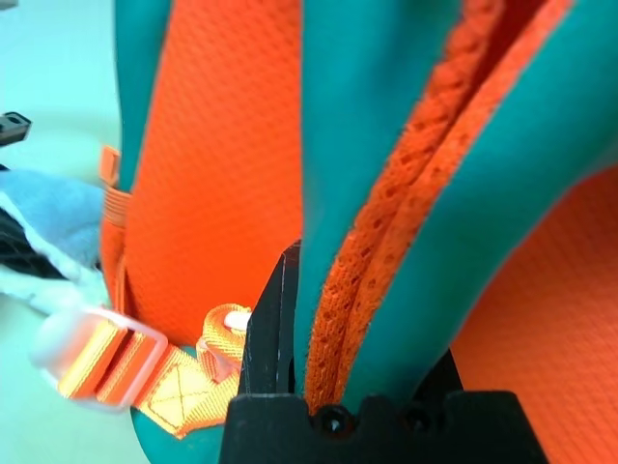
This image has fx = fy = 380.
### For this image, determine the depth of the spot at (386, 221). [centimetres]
~6.5 cm

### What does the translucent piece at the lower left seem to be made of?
It seems to be made of plastic.

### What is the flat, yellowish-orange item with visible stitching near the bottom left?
It looks like a webbing strap.

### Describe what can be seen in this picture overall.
A close-up view shows a teal and orange fabric item with textured panels and trim, and a dark gripper at the bottom edge. Some webbing with a clear fitting hangs at the lower left. A blue cloth item and a pale surface are visible behind it on the left.

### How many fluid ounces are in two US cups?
16 fluid ounces

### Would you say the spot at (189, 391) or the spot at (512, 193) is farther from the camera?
the spot at (189, 391)

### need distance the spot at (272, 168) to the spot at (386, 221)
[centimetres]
~5.9 cm

